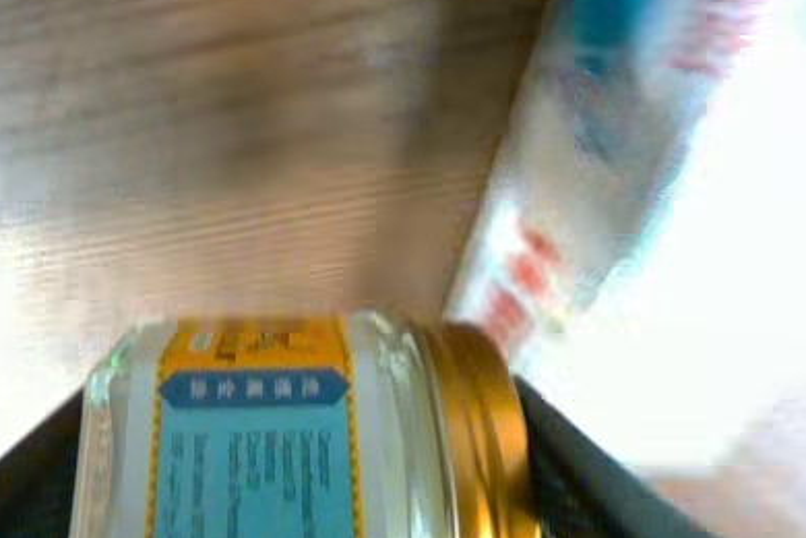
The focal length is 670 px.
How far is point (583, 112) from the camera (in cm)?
9.6
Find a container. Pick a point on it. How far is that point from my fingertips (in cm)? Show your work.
Where the fingertips would meet: pixel (307, 415), depth ≈ 9.5 cm
Container: pixel (313, 433), depth ≈ 6.7 cm
Forward = object depth - fingertip depth = 6.7 - 9.5 = -2.8 cm
Right of the fingertips ≈ 0.1 cm
Down from the fingertips ≈ -0.8 cm
Total distance = √(forward² + right² + down²) = √((-2.8)² + 0.1² + (-0.8)²) = 2.9 cm
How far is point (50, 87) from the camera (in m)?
0.098
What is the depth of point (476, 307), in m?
0.133
